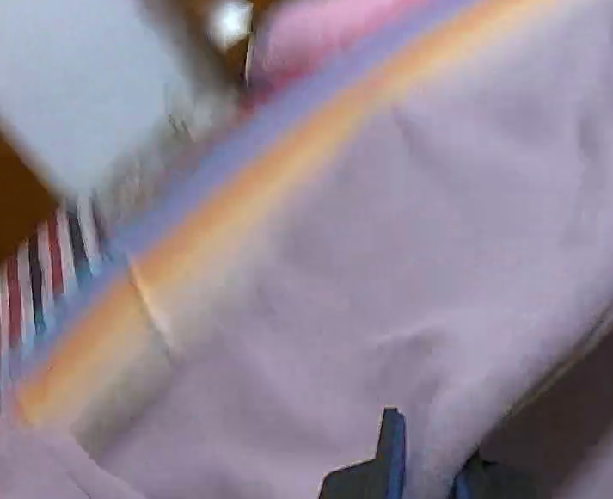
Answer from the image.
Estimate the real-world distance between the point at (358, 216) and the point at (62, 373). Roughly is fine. 12 inches.
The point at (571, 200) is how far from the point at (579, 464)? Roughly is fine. 5 inches.
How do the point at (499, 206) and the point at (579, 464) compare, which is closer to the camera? The point at (579, 464).
